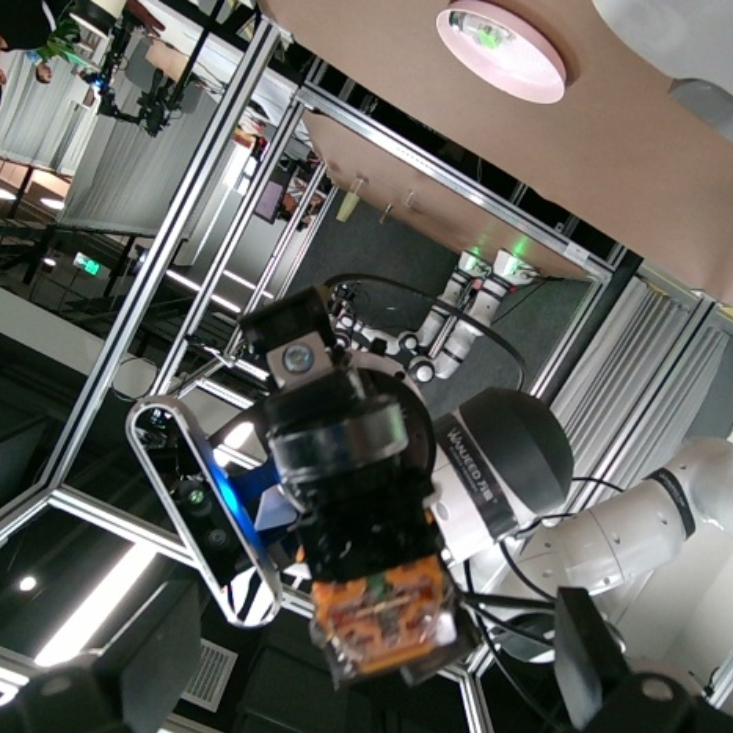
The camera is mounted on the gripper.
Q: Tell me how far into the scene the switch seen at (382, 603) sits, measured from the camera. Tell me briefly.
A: 6 inches.
